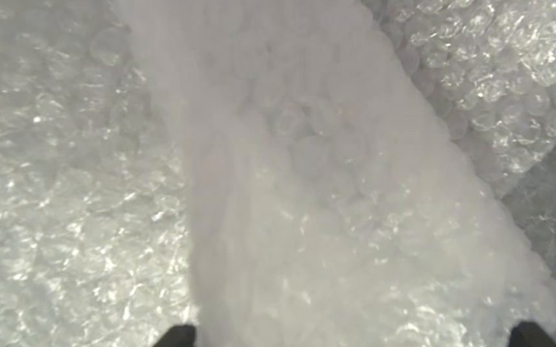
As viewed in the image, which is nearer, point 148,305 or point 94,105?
point 94,105

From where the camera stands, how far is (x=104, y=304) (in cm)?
15.5

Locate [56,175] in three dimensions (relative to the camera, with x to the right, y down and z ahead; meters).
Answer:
(-0.063, -0.001, 0.138)

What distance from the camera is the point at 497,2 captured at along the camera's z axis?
137mm

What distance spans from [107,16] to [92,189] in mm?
48

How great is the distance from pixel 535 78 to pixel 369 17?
0.238 feet

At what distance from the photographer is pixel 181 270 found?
0.512ft

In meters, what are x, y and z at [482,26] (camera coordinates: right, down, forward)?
(0.072, -0.048, 0.140)

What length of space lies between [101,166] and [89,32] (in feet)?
0.121

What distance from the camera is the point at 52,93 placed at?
0.131 m

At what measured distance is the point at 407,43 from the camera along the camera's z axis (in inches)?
5.58

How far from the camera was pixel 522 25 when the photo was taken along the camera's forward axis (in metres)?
0.141

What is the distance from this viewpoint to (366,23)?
0.132 metres

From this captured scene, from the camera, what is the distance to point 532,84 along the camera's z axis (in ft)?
0.503

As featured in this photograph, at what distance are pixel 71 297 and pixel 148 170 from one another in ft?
0.145

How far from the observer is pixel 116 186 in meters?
0.142

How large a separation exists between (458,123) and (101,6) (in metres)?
0.124

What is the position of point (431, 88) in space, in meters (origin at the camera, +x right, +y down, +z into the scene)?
(0.056, -0.029, 0.149)

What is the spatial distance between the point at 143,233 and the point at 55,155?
0.111 ft
